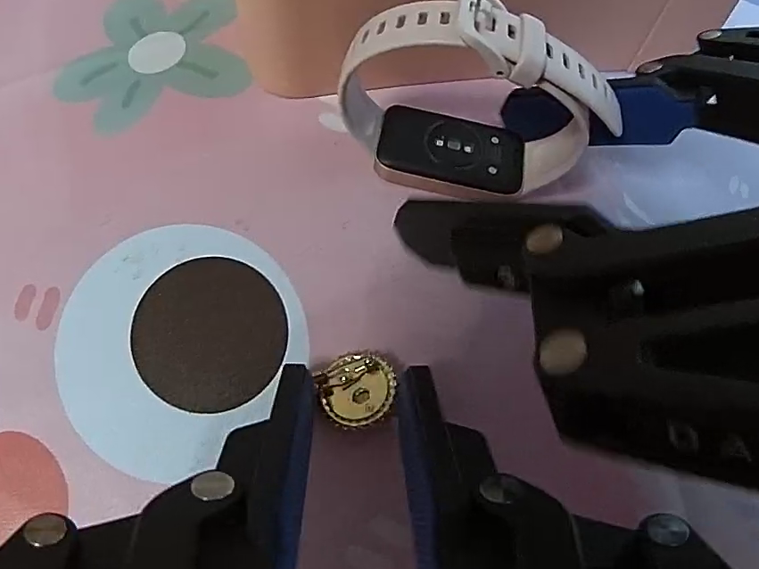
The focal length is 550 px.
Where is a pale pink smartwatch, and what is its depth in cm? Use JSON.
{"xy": [466, 106], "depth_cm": 17.1}
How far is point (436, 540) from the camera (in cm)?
7.2
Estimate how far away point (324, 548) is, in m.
0.114
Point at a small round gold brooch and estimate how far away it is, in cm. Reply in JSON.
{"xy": [357, 402], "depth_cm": 12.7}
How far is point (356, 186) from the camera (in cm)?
15.6
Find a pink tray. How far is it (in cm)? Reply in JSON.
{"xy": [333, 44], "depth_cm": 15.0}
